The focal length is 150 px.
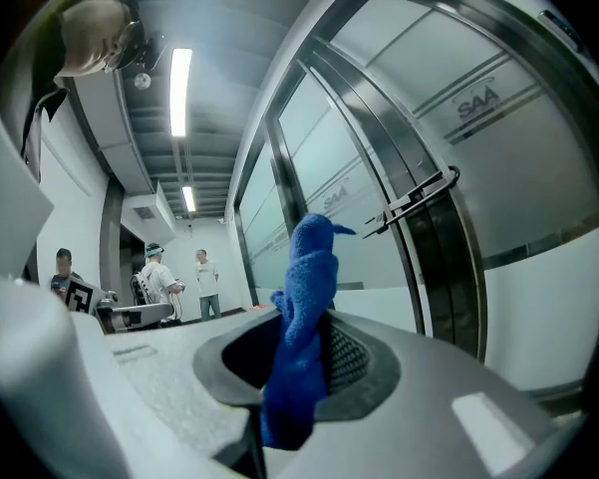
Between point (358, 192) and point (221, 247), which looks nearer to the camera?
point (358, 192)

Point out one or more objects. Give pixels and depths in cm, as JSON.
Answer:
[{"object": "blue cloth", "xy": [306, 300], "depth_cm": 8.1}]

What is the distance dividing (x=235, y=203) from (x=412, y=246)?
314.2 cm

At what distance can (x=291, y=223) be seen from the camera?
3.748 feet

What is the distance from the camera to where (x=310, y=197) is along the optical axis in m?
1.066

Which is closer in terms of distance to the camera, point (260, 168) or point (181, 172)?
point (260, 168)

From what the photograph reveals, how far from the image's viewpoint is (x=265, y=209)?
5.990 feet

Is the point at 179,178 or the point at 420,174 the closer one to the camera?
the point at 420,174

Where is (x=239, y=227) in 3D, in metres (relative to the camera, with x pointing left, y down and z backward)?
(1.232, -0.242, -2.968)

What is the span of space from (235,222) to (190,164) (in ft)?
4.932

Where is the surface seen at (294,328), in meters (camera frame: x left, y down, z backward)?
(0.003, 0.054, -0.083)

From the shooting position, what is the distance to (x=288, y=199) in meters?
1.193

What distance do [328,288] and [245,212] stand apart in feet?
9.195

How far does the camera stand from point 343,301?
0.919 metres

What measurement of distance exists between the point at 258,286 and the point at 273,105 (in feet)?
8.531

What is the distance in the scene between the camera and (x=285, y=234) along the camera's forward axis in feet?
4.784

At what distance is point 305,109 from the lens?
95.0 centimetres

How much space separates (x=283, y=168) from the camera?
1.258 meters
